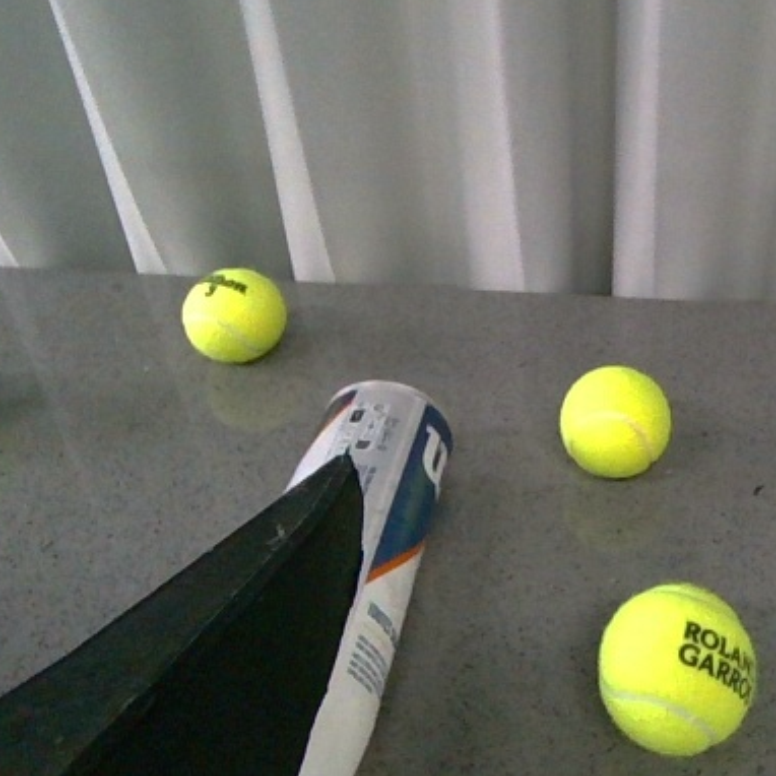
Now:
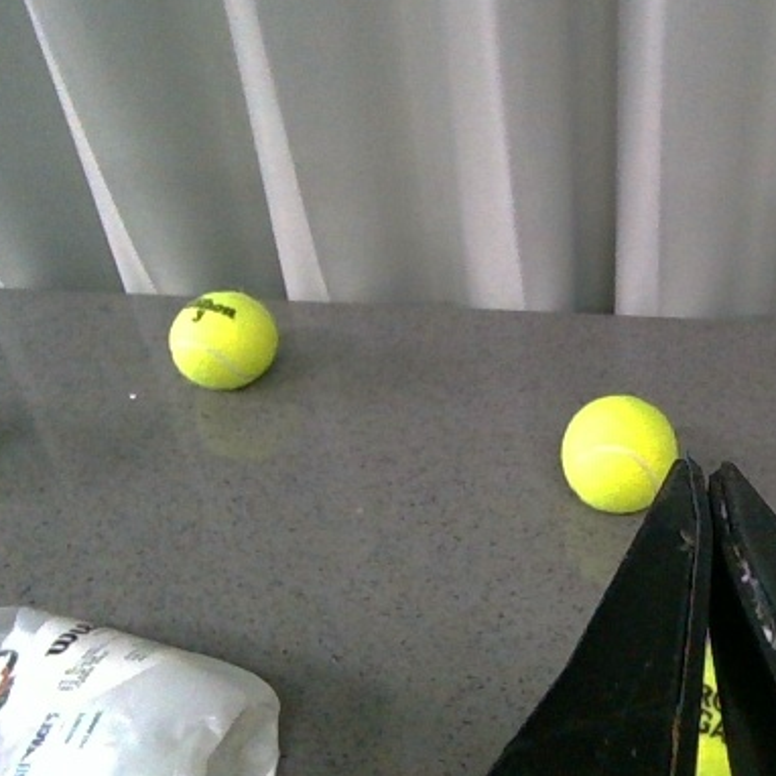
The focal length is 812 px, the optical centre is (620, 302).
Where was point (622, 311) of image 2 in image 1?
[619, 293]
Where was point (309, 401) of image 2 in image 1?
[317, 374]
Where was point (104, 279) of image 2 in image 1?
[117, 259]
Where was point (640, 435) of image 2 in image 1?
[636, 403]
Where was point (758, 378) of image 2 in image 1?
[750, 357]
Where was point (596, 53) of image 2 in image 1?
[595, 42]
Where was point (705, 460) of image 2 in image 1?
[698, 431]
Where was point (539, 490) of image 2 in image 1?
[538, 457]
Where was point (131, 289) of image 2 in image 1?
[142, 269]
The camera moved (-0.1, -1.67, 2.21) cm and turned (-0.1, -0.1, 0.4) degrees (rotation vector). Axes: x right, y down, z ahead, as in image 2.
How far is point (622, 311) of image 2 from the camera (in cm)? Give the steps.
Match in image 1: (619, 293)
Lens distortion: small
Corrected for the turn = (619, 293) rotated by (0.1, 0.1, -0.4) degrees = (620, 292)
Shift in y = 292 − 311 = -19 px
Pixels from centre = 292 − 302 = -10 px
Depth = (focal length × move down − pixels from centre × move ahead) ÷ shift = (812 × (-1.67) − (-10) × 2.21) ÷ (-19) = (-1356.04 − (-22.1)) ÷ (-19) = -1333.94 ÷ (-19) = 70.2 cm
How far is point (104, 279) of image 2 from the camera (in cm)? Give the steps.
Match in image 1: (117, 259)
Lens distortion: small
Corrected for the turn = (117, 259) rotated by (0.1, 0.1, -0.4) degrees = (119, 261)
Shift in y = 261 − 279 = -18 px
Pixels from centre = 261 − 302 = -41 px
Depth = (focal length × move down − pixels from centre × move ahead) ÷ shift = (812 × (-1.67) − (-41) × 2.21) ÷ (-18) = (-1356.04 − (-90.61)) ÷ (-18) = -1265.43 ÷ (-18) = 70.3 cm
